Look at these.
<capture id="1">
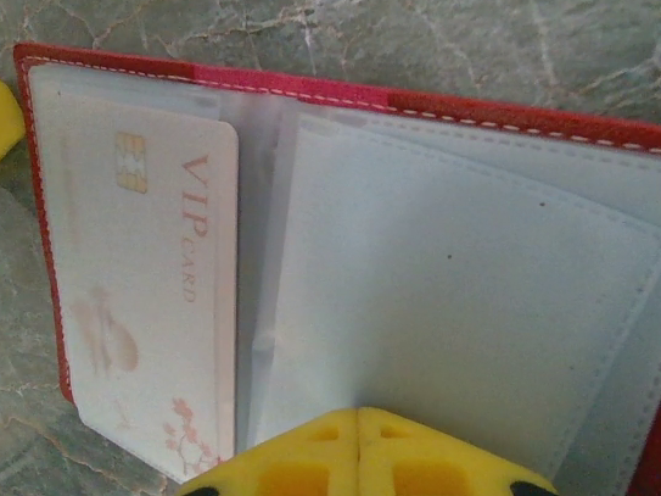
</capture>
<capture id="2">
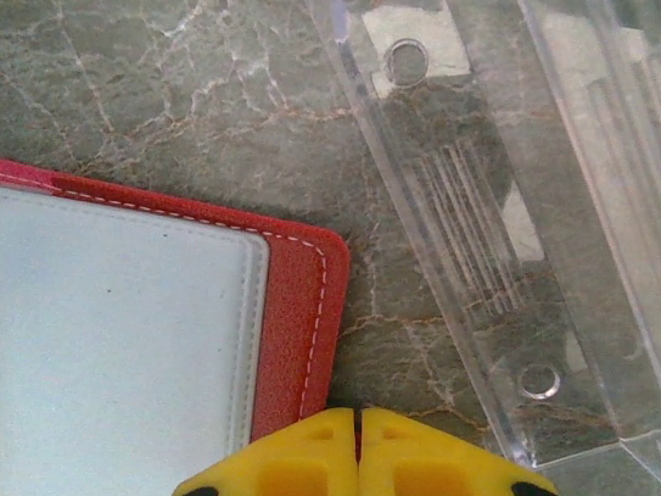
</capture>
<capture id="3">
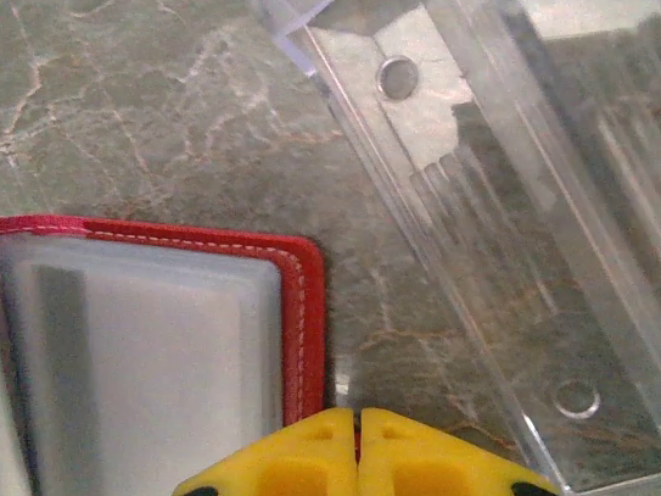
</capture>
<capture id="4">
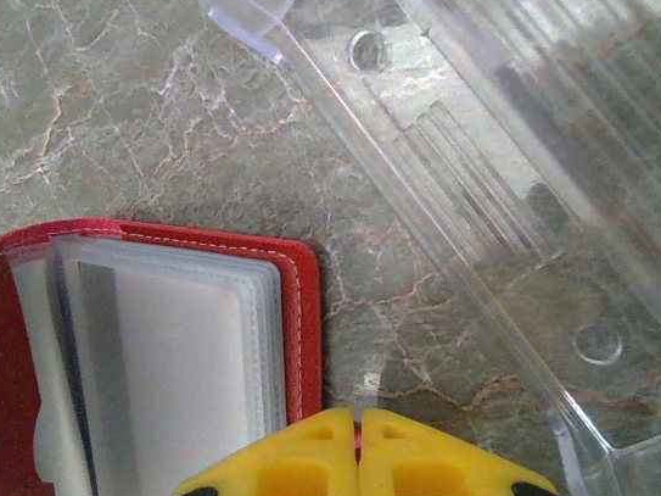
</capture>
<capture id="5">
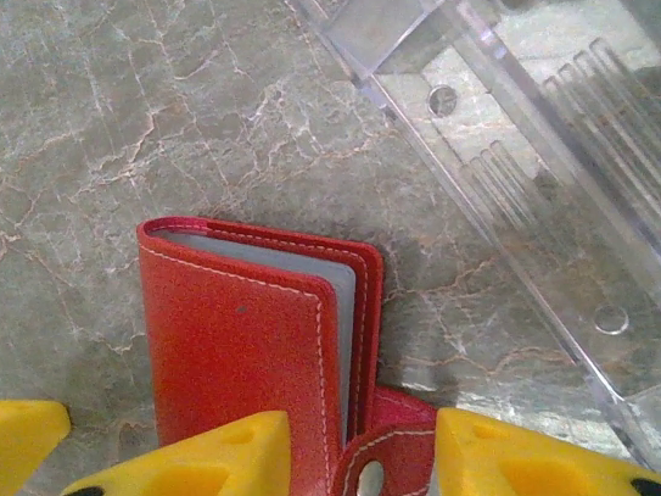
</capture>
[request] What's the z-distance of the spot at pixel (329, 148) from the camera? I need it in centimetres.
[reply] 12.7 centimetres
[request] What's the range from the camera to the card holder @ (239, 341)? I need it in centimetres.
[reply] 11.8 centimetres
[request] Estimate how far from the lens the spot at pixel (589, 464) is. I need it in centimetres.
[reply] 6.5 centimetres
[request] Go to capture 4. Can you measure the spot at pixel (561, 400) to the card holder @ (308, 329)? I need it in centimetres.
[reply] 4.9 centimetres
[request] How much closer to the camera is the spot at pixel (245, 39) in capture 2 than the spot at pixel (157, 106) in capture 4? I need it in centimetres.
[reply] 2.8 centimetres
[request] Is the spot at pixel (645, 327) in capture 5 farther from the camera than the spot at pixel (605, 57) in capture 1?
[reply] yes
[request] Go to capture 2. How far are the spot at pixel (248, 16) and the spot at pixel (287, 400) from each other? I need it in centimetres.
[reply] 7.0 centimetres
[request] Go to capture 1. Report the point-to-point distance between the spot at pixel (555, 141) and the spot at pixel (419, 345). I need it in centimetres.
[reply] 3.9 centimetres
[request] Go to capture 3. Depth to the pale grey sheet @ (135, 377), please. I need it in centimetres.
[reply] 10.6 centimetres
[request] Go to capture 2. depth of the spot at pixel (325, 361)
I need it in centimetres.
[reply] 8.9 centimetres
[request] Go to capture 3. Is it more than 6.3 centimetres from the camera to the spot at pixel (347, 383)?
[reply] yes
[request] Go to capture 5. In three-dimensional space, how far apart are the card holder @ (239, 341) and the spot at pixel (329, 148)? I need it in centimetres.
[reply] 5.5 centimetres
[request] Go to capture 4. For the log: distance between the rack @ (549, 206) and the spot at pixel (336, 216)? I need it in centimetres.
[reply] 3.9 centimetres
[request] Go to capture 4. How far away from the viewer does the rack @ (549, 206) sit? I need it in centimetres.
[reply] 7.4 centimetres
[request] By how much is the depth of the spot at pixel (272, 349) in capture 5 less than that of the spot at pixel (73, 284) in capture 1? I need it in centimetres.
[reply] 2.0 centimetres
